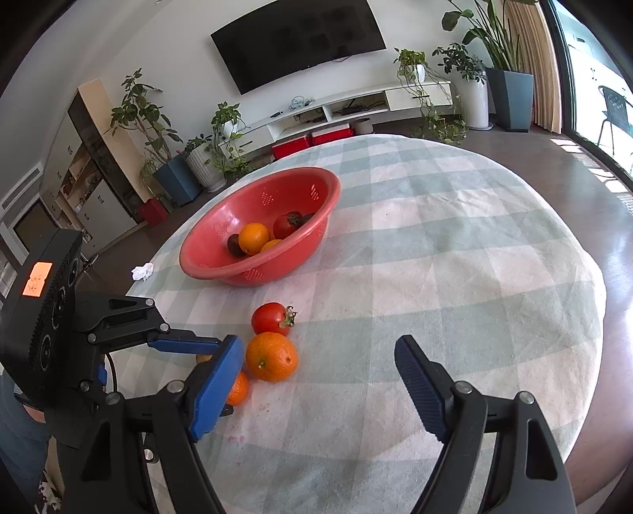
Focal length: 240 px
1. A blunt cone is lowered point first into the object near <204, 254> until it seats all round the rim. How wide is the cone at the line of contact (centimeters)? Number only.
18.2
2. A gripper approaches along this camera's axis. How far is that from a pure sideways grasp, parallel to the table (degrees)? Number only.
39
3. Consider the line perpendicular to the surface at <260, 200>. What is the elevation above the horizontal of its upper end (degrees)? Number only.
23
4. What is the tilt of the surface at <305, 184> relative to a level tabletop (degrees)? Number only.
64
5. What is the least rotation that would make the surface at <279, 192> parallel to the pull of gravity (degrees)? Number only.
26
